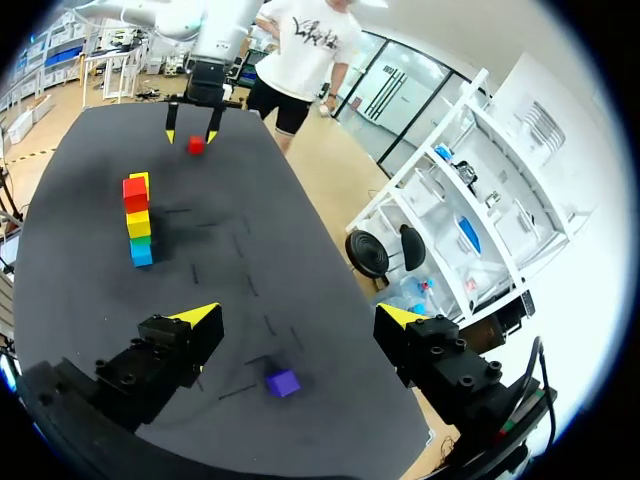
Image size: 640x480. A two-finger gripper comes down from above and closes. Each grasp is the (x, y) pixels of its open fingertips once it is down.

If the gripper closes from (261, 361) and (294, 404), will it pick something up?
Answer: Yes

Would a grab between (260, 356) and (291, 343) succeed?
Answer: No

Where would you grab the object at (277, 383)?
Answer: [[264, 391], [295, 375]]

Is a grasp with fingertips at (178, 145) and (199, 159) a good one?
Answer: No

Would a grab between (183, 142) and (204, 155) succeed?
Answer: Yes

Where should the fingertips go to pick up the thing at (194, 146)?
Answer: [[185, 146], [206, 149]]

